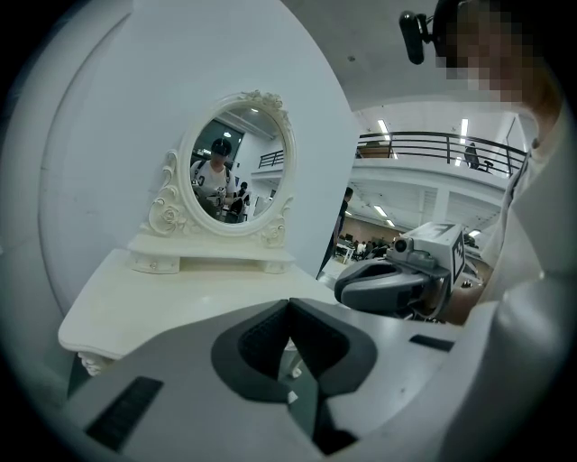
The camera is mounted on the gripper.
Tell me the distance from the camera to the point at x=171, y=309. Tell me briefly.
Around 26.8 cm.

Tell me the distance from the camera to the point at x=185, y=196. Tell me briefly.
Around 44.4 cm.

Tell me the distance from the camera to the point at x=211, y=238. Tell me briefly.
Around 56.1 cm.

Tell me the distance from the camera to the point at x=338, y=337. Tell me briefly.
Around 5.8 cm.

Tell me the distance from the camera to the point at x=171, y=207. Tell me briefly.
Around 42.6 cm.

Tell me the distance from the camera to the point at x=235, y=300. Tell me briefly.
Around 41.1 cm.

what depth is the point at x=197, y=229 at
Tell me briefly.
It's roughly 51.8 cm from the lens.

